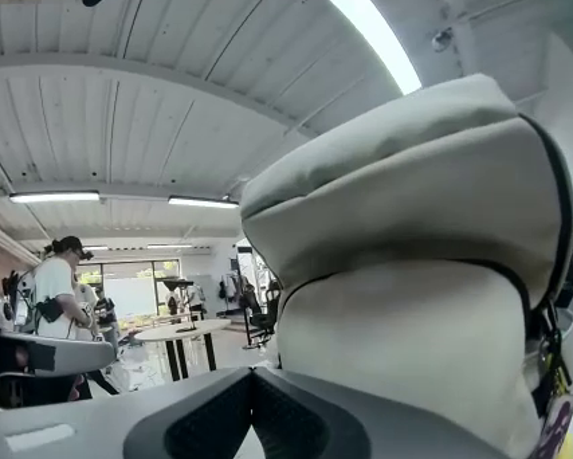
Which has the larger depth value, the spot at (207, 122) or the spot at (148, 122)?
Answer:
spot at (207, 122)
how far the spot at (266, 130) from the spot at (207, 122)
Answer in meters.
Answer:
0.72
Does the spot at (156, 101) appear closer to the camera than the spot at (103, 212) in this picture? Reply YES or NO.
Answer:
YES
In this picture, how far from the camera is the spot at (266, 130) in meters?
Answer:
2.45
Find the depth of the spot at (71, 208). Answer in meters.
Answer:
2.32
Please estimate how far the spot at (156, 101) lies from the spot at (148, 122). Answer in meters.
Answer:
0.30
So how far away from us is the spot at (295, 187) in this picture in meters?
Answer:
0.17
